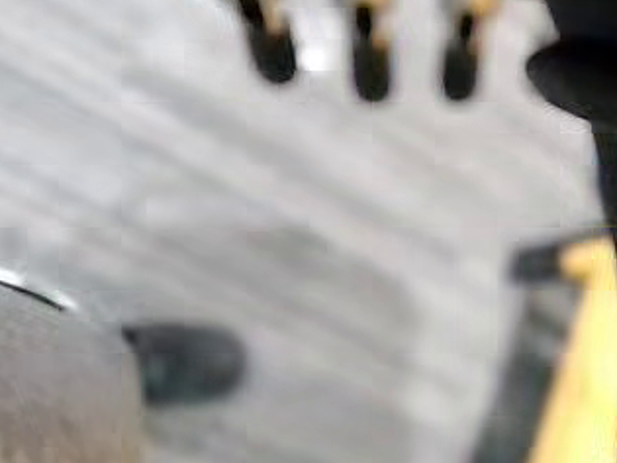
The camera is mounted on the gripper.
1. What's the 3D distance the surface at 347,159 to the surface at 379,267? Reply in plain English.
Somewhere around 4.5 inches.
2. What's the 3D distance the surface at 288,256 to the surface at 394,307? Reply in plain English.
Somewhere around 4.7 inches.
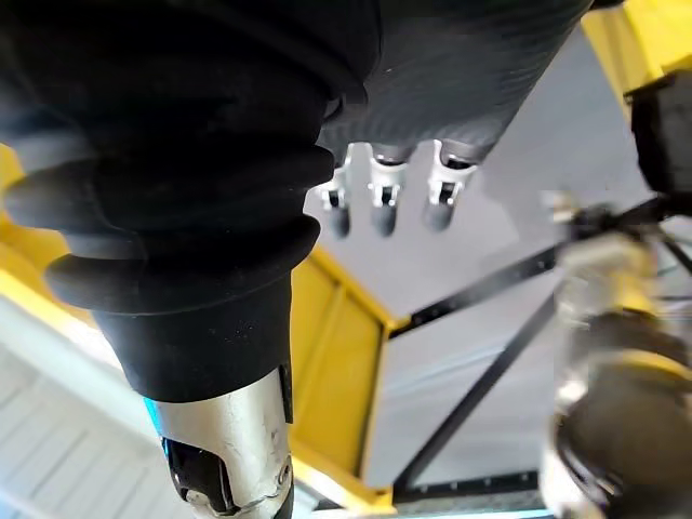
3. What's the 3D distance the surface at 437,51 to the surface at 201,500? Reply in plain English.
Somewhere around 4.8 inches.
4. What's the 3D distance the surface at 466,172 to the surface at 439,197? Reply in plain English.
Somewhere around 1.3 inches.
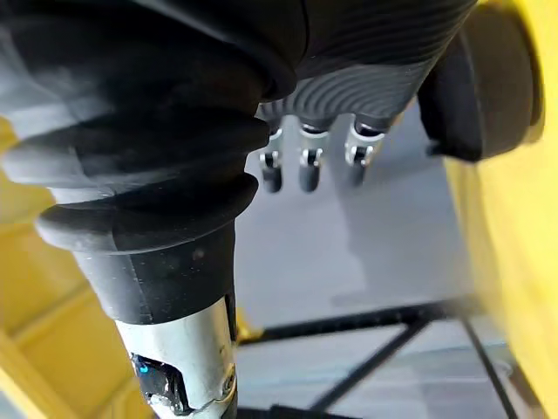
5. What's the 3D distance the surface at 443,43 to the surface at 386,114? Reply in plain English.
Somewhere around 1.4 inches.
6. What's the 3D distance the surface at 183,251 to the surface at 311,38? Reply in plain English.
Somewhere around 2.4 inches.
